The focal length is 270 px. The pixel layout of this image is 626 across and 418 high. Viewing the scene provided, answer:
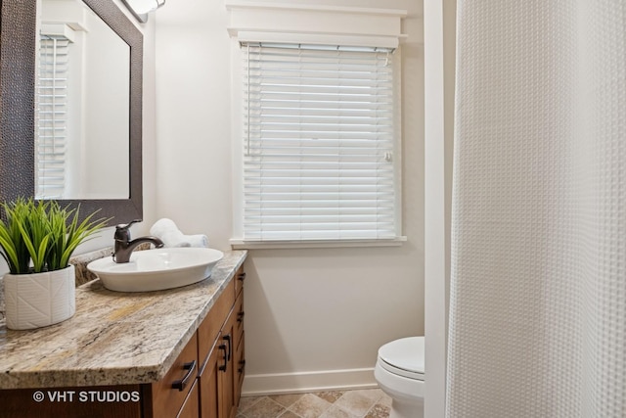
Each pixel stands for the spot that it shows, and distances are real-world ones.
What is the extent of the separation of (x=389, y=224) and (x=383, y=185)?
0.86 feet

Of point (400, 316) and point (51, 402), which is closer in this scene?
point (51, 402)

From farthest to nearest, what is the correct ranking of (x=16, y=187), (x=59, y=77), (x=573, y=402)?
(x=59, y=77) > (x=16, y=187) > (x=573, y=402)

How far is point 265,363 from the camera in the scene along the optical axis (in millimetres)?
1702

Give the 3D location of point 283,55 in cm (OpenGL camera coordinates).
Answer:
(-19, 96, -171)

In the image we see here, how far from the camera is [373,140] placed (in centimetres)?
177

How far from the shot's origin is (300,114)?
5.65 feet

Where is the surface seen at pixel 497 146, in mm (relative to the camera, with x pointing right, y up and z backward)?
(352, 120, -520)

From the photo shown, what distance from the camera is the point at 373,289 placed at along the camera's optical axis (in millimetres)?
1772

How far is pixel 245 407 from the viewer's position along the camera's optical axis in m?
1.57

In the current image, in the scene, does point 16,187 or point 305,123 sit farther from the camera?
point 305,123

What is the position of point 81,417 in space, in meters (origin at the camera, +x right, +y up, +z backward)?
(-0.43, -0.39, -0.51)

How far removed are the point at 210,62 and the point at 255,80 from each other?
0.30 meters

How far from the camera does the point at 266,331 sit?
170 cm

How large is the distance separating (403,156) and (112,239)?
5.59 ft

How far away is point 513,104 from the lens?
51 cm

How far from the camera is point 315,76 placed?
67.9 inches

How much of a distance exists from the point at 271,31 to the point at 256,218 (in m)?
1.15

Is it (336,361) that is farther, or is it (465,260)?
(336,361)

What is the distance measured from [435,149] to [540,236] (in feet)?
1.26

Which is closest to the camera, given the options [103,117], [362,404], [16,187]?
[16,187]

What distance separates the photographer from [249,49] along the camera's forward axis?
1.68 m

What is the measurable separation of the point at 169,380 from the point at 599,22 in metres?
0.97
